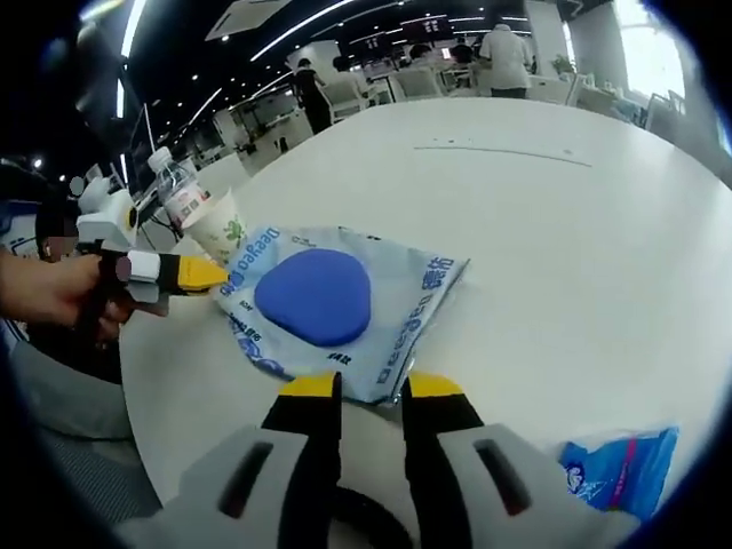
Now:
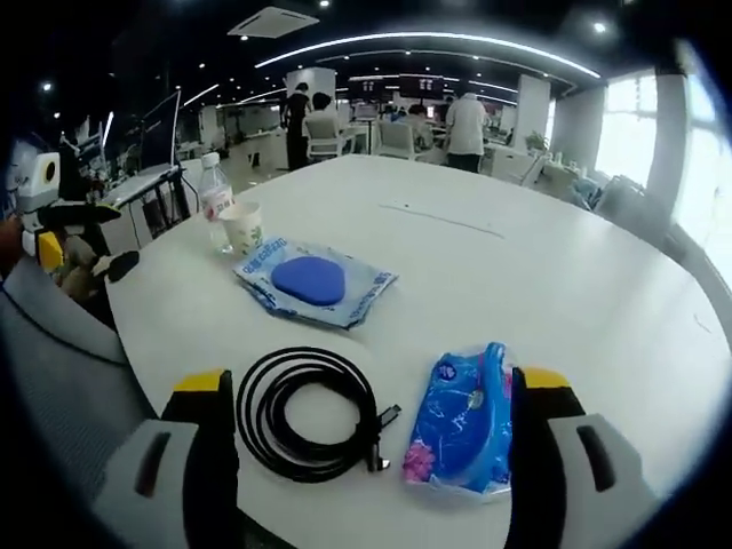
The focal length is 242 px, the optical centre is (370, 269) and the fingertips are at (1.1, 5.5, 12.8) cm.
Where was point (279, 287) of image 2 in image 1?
[266, 315]
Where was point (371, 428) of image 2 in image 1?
out of view
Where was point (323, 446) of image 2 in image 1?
out of view
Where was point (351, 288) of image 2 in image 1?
[382, 303]
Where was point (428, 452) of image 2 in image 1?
out of view
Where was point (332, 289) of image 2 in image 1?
[347, 311]
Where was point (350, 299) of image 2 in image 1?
[381, 326]
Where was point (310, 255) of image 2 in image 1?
[311, 247]
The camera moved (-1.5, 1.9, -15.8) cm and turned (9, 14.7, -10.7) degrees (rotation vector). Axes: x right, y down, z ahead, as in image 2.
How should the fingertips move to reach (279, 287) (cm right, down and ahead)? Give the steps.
Same point in image 1: (266, 315)
Lens distortion: small
Corrected for the turn = (266, 315) rotated by (-9, -14.7, 10.7) degrees = (162, 336)
Parallax in x = 162 − 279 = -117 px
Pixels from centre = 162 − 370 = -208 px
Depth = (focal length × move right − pixels from centre × move ahead) / parallax = (242 × (-1.5) − (-208) × (-15.8)) / (-117) = (-363 − 3286.4) / (-117) = -3649.4 / (-117) = 31.2 cm
Right of the camera ≈ -12.3 cm
Down from the camera ≈ 2.4 cm
Offset = (right, down, depth) − fingertips = (-12.3, 2.4, 31.2) − (1.1, 5.5, 12.8) = (-13.4, -3.1, 18.4) cm
Between the fingers? no
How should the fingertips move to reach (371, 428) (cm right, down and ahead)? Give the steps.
Same point in image 1: out of view, so can't triangulate
Estimated depth ≈ 16.0 cm
Right of the camera ≈ 0.1 cm
Down from the camera ≈ 12.4 cm
Offset = (right, down, depth) − fingertips = (0.1, 12.4, 16.0) − (1.1, 5.5, 12.8) = (-1.0, 6.9, 3.2) cm
Between the fingers? no
